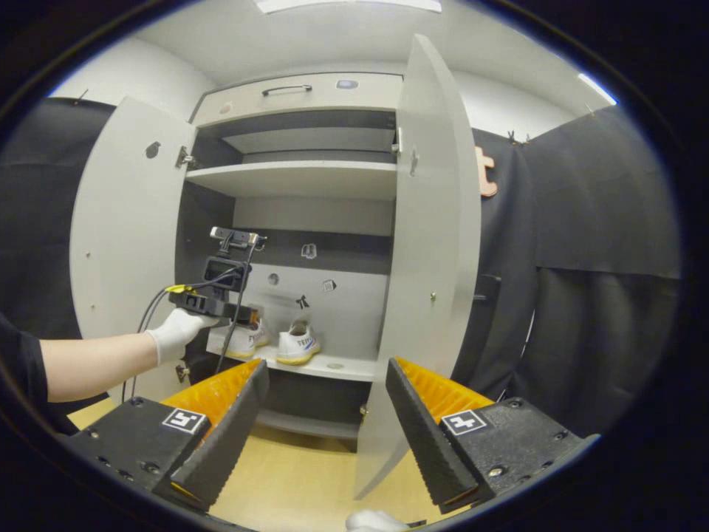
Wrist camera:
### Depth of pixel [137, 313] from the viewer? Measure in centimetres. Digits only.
30.7

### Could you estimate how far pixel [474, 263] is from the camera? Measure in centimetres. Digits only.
14.0

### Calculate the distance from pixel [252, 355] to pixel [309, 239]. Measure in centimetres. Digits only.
40.6

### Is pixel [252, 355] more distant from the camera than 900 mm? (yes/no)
no

